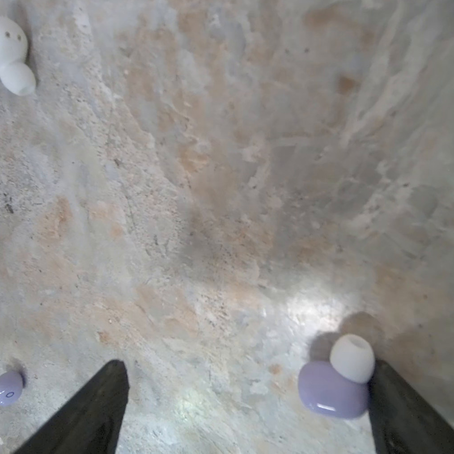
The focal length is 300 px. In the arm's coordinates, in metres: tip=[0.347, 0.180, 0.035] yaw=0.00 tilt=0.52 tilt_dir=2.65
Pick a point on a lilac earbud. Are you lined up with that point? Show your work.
Lilac earbud: at (331, 389)
Where the gripper would land: (261, 340)
Error right in the image ~ 0.027 m
Error up in the image ~ -0.002 m
Image right, in the arm's axes = (cos(yaw), sin(yaw)) = (cos(0.00), sin(0.00)) = (1.000, 0.000)
Image up, in the arm's axes = (-sin(yaw), cos(yaw)) = (0.000, 1.000)
Move = error right * image right + error up * image up = 0.027 * (1.000, 0.000) + (-0.002) * (0.000, 1.000) = (0.027, -0.002) m
Goal = tip + move = (0.347, 0.180) + (0.027, -0.002) = (0.374, 0.178) m
Distance to move = sqrt(0.027**2 + (-0.002)**2) = 0.027 m
Lined up (within 0.02 m)? 0.027 >= 0.02, so no
